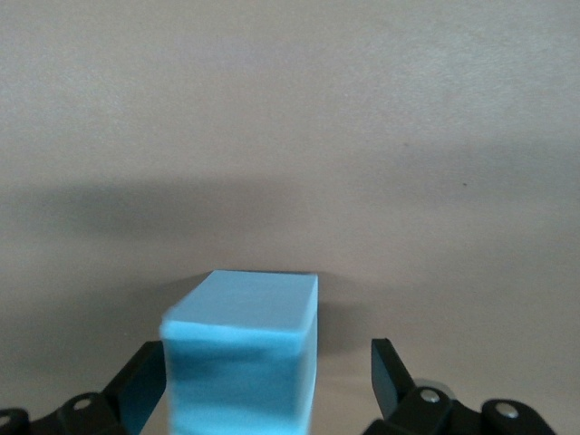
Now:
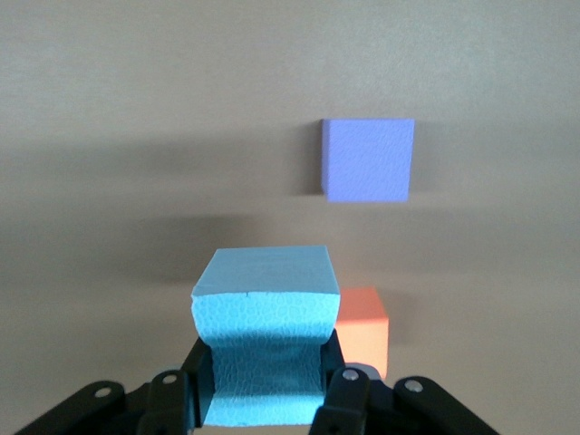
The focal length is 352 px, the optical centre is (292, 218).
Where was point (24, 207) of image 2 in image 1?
[282, 170]
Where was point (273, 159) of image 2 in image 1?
out of view
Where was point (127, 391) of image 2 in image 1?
on the gripper
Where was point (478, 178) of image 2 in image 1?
out of view
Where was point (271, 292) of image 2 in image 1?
moved
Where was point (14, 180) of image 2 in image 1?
[272, 122]
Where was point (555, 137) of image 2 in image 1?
out of view
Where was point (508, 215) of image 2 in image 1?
out of view
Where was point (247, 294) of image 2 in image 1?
moved
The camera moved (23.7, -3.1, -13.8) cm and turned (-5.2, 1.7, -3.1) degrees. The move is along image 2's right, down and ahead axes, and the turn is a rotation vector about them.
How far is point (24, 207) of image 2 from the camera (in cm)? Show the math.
Same point in image 1: (282, 170)
Lens distortion: small
Corrected for the turn = (282, 170) rotated by (5.2, -1.7, 3.1) degrees = (275, 136)
Disparity in x = 275 - 24 = 251 px
Pixels from centre = 275 - 292 = -17 px
Depth = (focal length × move right - pixels from centre × move ahead) / disparity = (352 × 23.7 - (-17) × (-13.8)) / 251 = (8342.4 - 234.6) / 251 = 8107.8 / 251 = 32.3 cm
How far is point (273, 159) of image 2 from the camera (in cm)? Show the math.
Same point in image 1: out of view, so can't triangulate
Depth ≈ 30.5 cm
